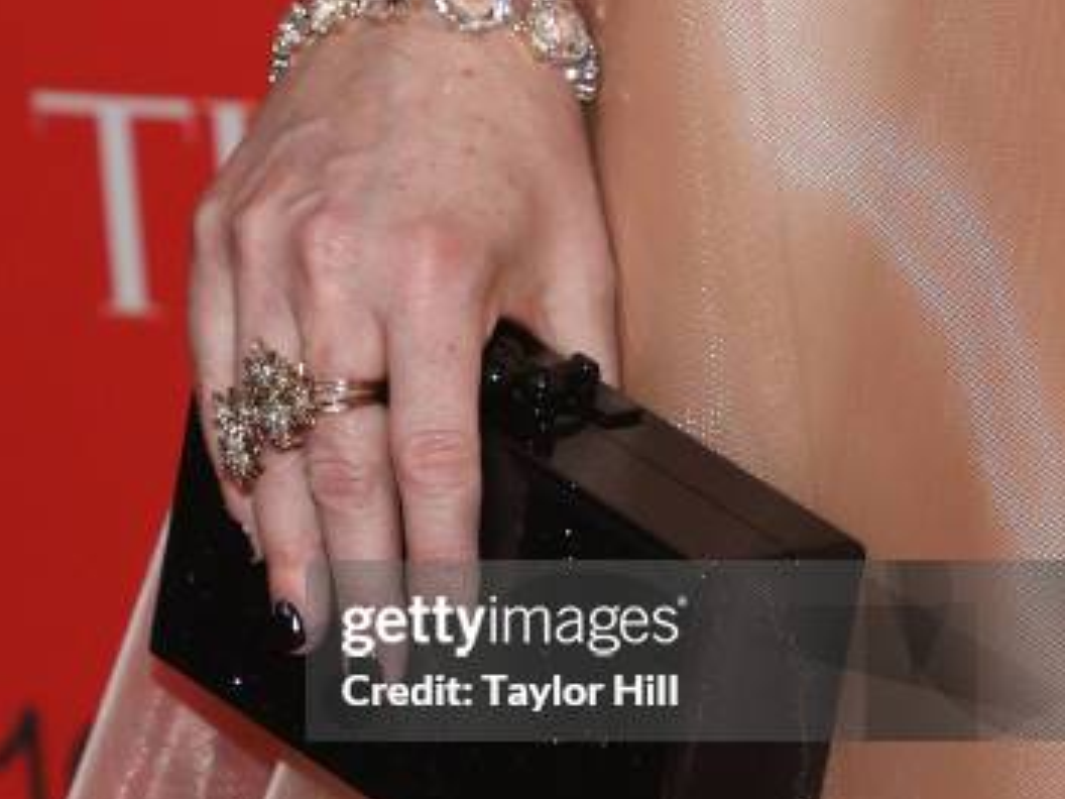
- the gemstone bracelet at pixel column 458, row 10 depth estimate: 103.7 cm.
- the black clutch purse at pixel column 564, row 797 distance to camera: 97.6 cm.
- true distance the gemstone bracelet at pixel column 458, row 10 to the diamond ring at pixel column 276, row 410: 10.4 cm.
